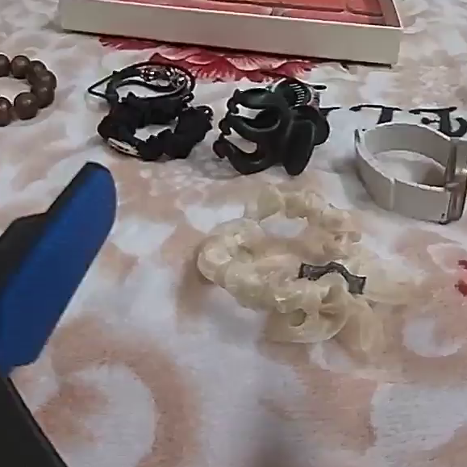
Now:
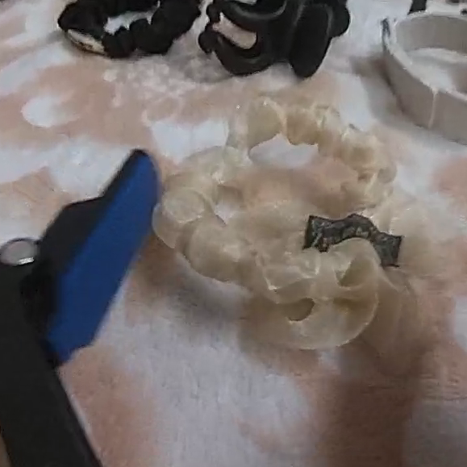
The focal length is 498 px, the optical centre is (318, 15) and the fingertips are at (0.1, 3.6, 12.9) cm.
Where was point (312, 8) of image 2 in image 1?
[300, 123]
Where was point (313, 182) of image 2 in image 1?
[304, 246]
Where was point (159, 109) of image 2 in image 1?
[188, 197]
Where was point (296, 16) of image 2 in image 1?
[288, 129]
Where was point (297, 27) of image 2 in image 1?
[288, 137]
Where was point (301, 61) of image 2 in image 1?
[292, 164]
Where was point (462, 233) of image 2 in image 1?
[413, 278]
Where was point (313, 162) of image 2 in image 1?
[304, 233]
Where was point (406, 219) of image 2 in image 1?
[371, 268]
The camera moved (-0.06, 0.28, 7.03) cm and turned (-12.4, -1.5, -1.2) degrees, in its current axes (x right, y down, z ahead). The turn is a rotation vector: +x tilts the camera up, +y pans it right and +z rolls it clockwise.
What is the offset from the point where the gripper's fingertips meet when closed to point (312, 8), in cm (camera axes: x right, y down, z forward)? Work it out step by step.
Same point in image 1: (300, 123)
Lens distortion: small
Corrected for the turn = (300, 123) rotated by (12.4, 1.5, 1.2) degrees = (312, 13)
Parallax in y = 13 − 8 = 5 px, too small to triangulate
Depth ≈ 20.5 cm
Right of the camera = (x − centre x) × depth ÷ focal length = (312 − 318) × 20.5 ÷ 498 = -0.2 cm
Down from the camera = (y − centre y) × depth ÷ focal length = (8 − 15) × 20.5 ÷ 498 = -0.3 cm
Offset = (right, down, depth) − fingertips = (-0.2, -0.3, 20.5) − (0.1, 3.6, 12.9) = (-0.3, -3.9, 7.6) cm
Is that point where the fingertips would close? no
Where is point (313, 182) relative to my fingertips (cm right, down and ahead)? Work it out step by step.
Same point in image 1: (304, 246)
Lens distortion: too large to triangulate
Depth ≈ 14.3 cm
Right of the camera ≈ -0.2 cm
Down from the camera ≈ 5.0 cm
Offset = (right, down, depth) − fingertips = (-0.2, 5.0, 14.3) − (0.1, 3.6, 12.9) = (-0.3, 1.4, 1.4) cm
Is that point where the fingertips would close? maybe
